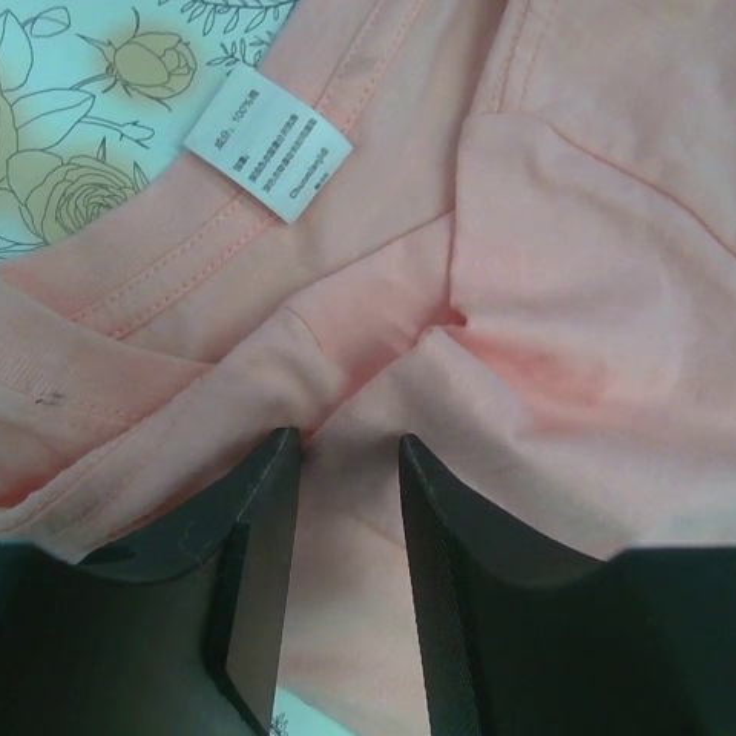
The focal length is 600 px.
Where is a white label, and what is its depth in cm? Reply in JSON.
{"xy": [258, 134], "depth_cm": 14.5}
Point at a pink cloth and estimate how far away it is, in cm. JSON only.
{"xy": [571, 264], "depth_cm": 16.4}
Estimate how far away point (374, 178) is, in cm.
15.8
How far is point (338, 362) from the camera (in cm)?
15.1
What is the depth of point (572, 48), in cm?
16.0
